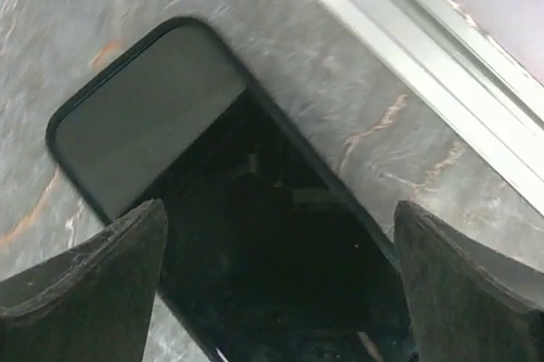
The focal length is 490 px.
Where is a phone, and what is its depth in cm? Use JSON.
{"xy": [251, 256], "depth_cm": 17.3}
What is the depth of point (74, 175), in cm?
17.6
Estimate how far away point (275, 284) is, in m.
0.172
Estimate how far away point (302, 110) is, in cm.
18.5
